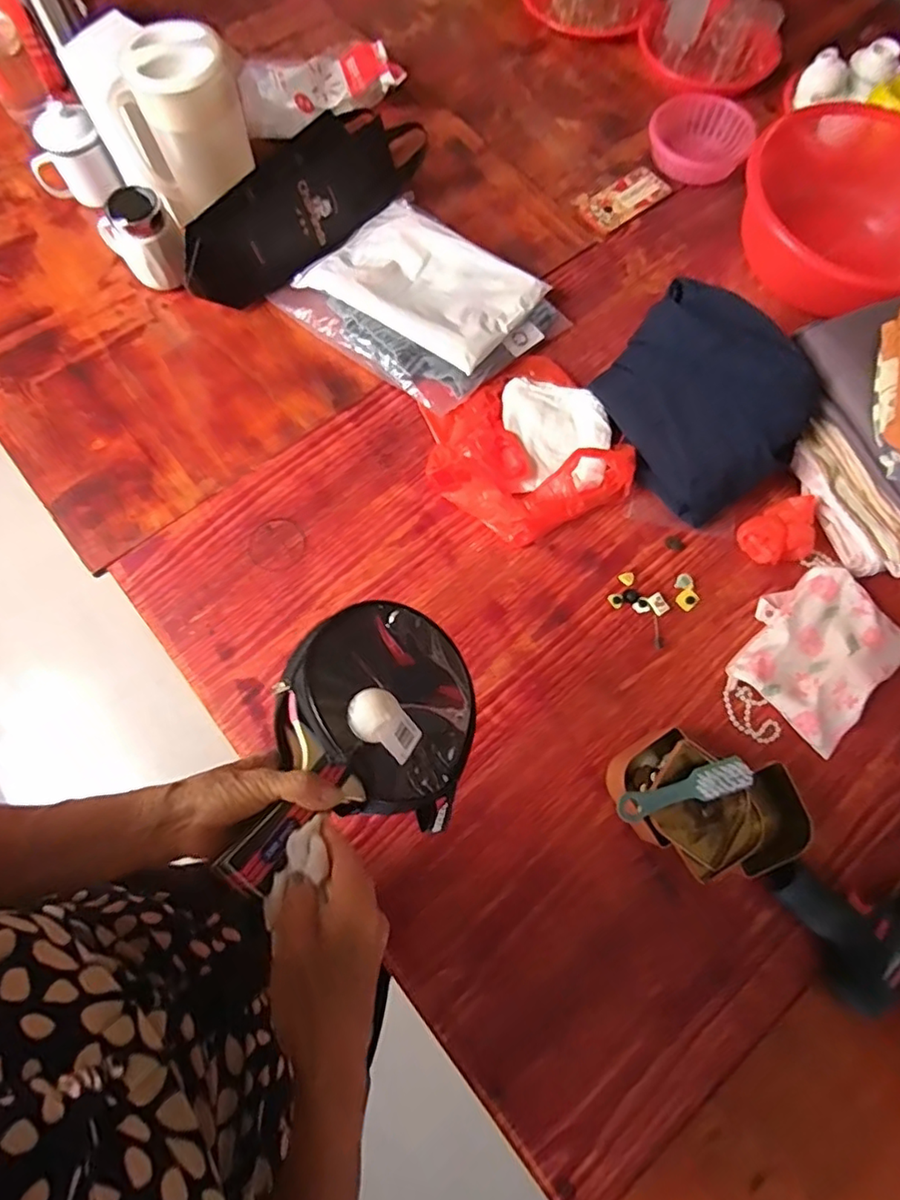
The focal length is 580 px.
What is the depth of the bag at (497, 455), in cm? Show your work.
Edge pixels: (427, 465), (575, 387)
True span across the line of sight ≈ 22.7 cm
Apparent span = √((575 - 427)² + (465 - 387)²) = 167 px
Distance from the camera = focal length × true span / apparent span = 580 × 22.7 / 167 = 78.8 cm
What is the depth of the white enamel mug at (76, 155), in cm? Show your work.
Edge pixels: (45, 105), (101, 208)
True span across the line of sight ≈ 17.8 cm
Apparent span = √((101 - 45)² + (208 - 105)²) = 117 px
Distance from the camera = focal length × true span / apparent span = 580 × 17.8 / 117 = 88.2 cm
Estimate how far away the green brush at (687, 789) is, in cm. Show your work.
Edge pixels: (616, 811), (753, 771)
True span across the line of sight ≈ 14.9 cm
Apparent span = √((753 - 616)² + (811 - 771)²) = 143 px
Distance from the camera = focal length × true span / apparent span = 580 × 14.9 / 143 = 60.4 cm
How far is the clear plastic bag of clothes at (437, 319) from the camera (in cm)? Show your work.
Edge pixels: (270, 301), (567, 326)
True span across the line of sight ≈ 43.8 cm
Apparent span = √((567 - 270)² + (326 - 301)²) = 298 px
Distance from the camera = focal length × true span / apparent span = 580 × 43.8 / 298 = 85.2 cm
